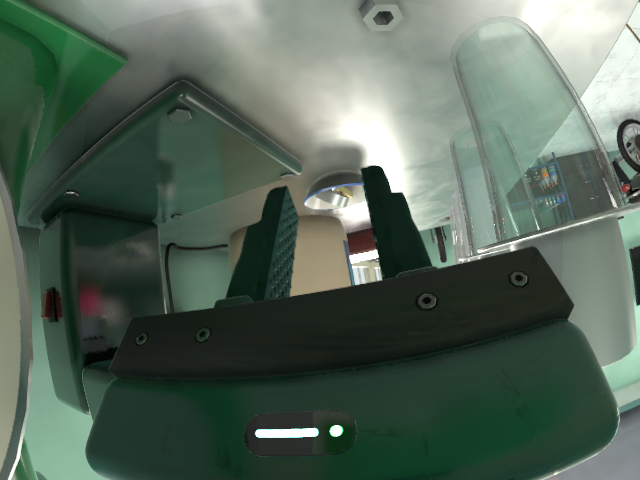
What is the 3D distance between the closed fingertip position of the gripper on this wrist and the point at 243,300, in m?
0.08

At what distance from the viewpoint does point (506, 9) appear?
0.349ft

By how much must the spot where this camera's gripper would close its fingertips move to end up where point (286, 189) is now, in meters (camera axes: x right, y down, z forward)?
(-0.020, -0.001, -0.006)

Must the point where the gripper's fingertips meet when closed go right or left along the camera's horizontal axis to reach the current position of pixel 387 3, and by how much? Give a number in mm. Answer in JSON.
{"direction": "right", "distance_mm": 24}

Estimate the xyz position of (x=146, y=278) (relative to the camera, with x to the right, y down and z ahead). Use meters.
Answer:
(-0.173, 0.038, 0.274)

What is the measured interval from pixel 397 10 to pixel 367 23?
0.01 meters

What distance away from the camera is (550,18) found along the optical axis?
106 mm

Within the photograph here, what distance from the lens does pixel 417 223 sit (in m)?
0.70

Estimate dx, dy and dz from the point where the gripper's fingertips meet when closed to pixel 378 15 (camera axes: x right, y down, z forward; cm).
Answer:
(2.3, -8.1, -3.6)

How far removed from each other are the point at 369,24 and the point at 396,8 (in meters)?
0.01

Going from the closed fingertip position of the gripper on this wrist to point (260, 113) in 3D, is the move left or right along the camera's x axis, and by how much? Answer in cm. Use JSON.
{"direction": "left", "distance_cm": 4.2}

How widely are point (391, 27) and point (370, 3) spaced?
0.02m

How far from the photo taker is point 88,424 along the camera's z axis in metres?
0.27

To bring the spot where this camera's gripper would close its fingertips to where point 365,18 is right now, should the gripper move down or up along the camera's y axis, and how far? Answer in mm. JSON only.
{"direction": "up", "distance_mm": 73}

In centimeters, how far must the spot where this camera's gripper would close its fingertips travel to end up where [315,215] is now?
31.7

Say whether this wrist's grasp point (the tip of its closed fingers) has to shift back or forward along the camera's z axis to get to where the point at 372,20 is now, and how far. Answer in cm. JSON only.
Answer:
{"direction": "back", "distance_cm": 4.0}

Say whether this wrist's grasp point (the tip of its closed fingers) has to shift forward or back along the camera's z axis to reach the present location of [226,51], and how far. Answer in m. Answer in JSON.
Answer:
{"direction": "back", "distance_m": 0.026}

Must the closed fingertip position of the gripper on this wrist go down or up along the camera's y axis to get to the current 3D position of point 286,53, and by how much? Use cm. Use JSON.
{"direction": "up", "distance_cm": 7.1}

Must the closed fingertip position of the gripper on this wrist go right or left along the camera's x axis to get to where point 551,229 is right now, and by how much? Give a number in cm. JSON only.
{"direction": "right", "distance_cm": 7.9}

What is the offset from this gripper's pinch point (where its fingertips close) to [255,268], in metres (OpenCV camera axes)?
(-0.026, 0.032, -0.049)
